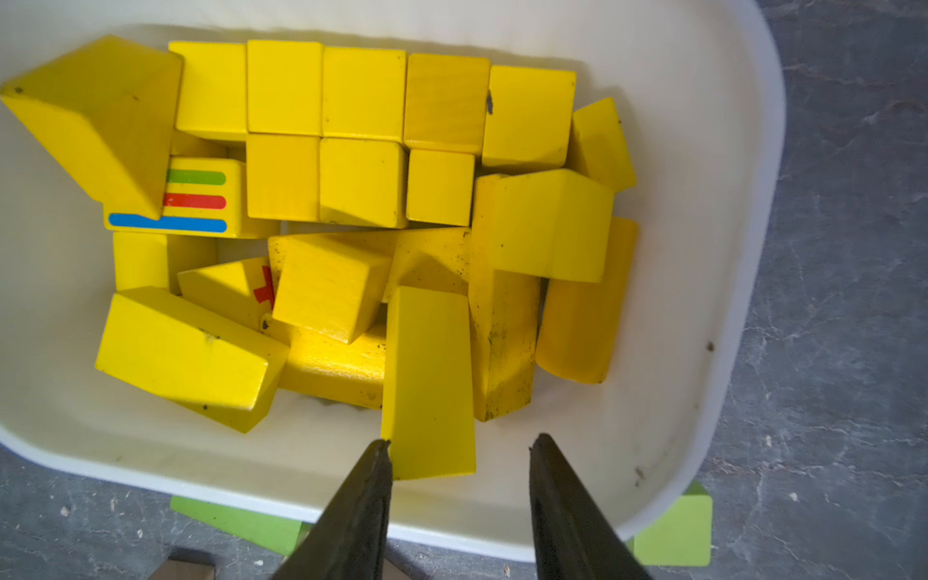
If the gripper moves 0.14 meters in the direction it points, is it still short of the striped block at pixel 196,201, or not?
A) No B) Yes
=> A)
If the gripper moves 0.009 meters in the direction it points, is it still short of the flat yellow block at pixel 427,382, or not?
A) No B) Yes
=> B)
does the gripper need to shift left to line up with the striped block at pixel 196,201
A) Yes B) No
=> A)
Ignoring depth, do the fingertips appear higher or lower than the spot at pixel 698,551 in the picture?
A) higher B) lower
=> A)
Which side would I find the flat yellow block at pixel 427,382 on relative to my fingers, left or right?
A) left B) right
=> A)
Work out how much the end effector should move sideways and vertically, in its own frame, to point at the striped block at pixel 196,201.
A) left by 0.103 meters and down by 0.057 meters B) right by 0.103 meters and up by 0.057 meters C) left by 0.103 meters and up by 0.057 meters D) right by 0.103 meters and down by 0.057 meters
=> C)
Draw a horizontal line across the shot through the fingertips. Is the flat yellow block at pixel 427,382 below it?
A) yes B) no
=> B)
